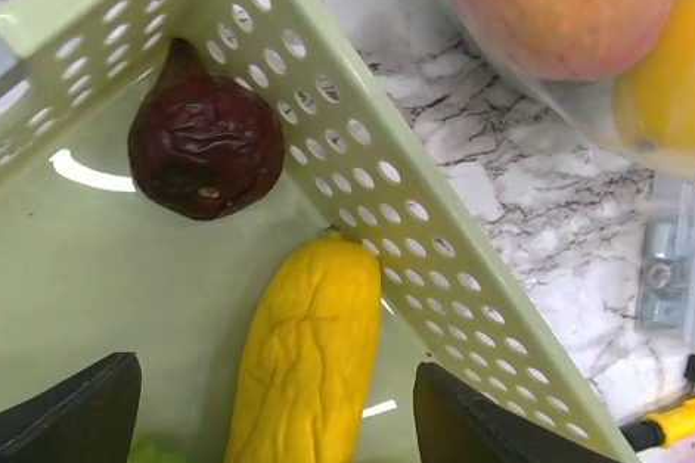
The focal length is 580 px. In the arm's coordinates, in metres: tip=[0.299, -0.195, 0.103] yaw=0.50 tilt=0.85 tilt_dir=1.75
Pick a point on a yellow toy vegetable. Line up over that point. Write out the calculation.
Yellow toy vegetable: at (307, 373)
Where the gripper would land: (208, 336)
Error right in the picture ≈ 0.026 m
Error up in the picture ≈ -0.009 m
Picture right, in the arm's axes = (cos(yaw), sin(yaw)) = (cos(0.50), sin(0.50)) = (0.878, 0.479)
Picture up, in the arm's axes = (-sin(yaw), cos(yaw)) = (-0.479, 0.878)
Move = error right · picture right + error up · picture up = 0.026 · (0.878, 0.479) + (-0.009) · (-0.479, 0.878) = (0.027, 0.005) m
New position = tip + move = (0.299, -0.195) + (0.027, 0.005) = (0.326, -0.190) m
Length of the move = √(0.027² + 0.005²) = 0.027 m
Lined up before moving (within 0.02 m)? 0.027 ≥ 0.02, so no
